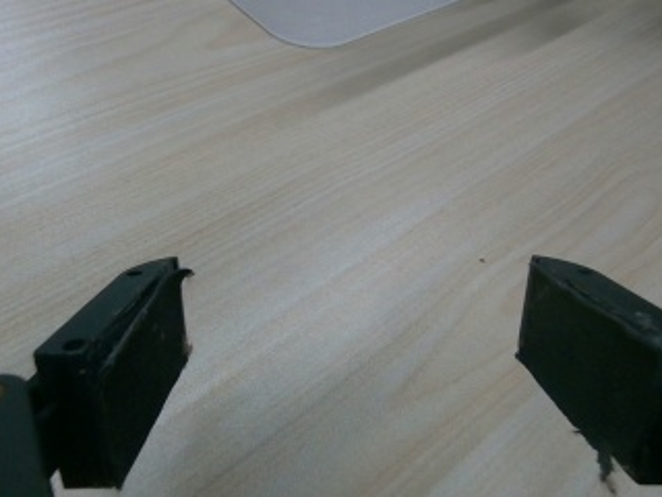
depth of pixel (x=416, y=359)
0.142 m

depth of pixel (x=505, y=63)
0.244 m

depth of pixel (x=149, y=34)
0.212 m

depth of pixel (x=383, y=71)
0.223 m

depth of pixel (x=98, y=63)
0.195 m

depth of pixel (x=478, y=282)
0.162 m

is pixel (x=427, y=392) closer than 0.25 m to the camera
yes

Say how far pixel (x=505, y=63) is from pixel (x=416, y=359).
0.182 m

